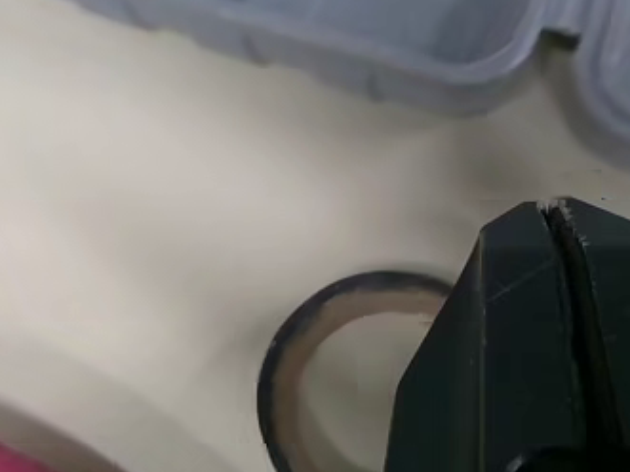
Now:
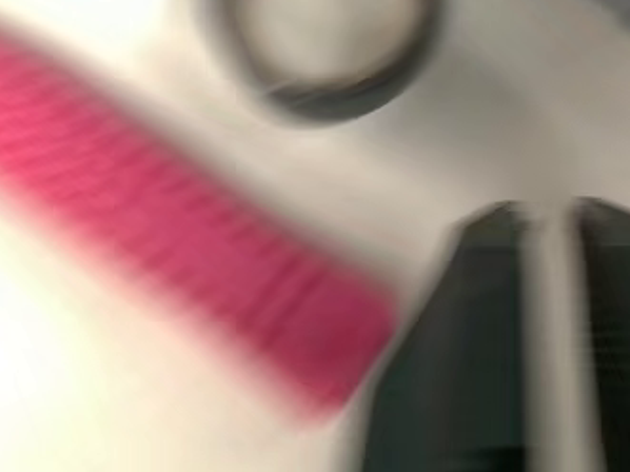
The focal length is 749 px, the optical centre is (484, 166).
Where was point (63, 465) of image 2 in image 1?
out of view
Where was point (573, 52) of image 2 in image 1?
hidden
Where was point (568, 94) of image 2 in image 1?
hidden
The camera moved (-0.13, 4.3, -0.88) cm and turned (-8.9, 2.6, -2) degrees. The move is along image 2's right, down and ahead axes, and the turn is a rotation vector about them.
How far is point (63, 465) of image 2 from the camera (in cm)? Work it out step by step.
Same point in image 1: out of view, so can't triangulate
Estimated depth ≈ 11.9 cm
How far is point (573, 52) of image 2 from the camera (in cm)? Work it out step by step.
Same point in image 1: hidden, so can't triangulate
Estimated depth ≈ 14.9 cm
